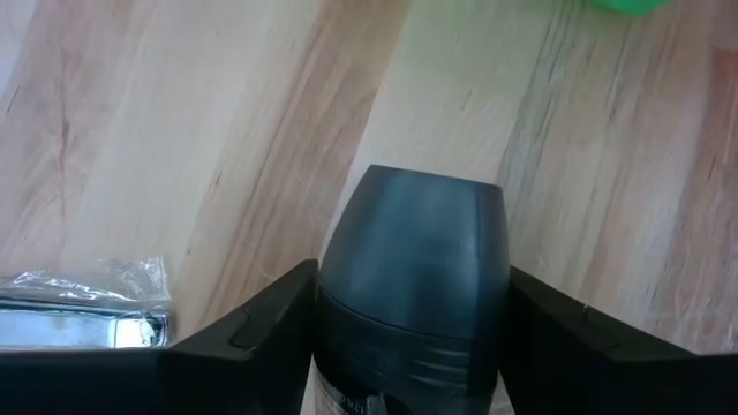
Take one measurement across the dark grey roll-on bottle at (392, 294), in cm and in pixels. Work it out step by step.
Actual span: about 4.0 cm
Edge pixels: (320, 287), (504, 307)
Span in pixels = sqrt((504 - 320)^2 + (307 - 287)^2) = 185 px
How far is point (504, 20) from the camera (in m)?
0.115
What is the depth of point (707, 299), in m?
0.105
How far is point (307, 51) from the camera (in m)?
0.122
